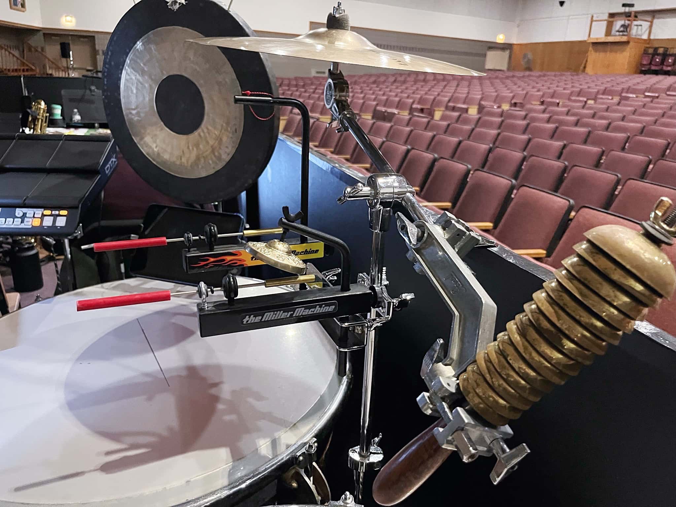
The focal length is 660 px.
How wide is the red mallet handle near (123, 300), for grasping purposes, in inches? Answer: 0.6
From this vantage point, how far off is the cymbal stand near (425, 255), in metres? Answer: 0.786
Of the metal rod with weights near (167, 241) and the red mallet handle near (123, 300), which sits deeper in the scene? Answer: metal rod with weights
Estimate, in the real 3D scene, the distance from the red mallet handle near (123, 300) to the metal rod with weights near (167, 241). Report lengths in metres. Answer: 0.238
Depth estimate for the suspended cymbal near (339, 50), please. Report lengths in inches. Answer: 38.7
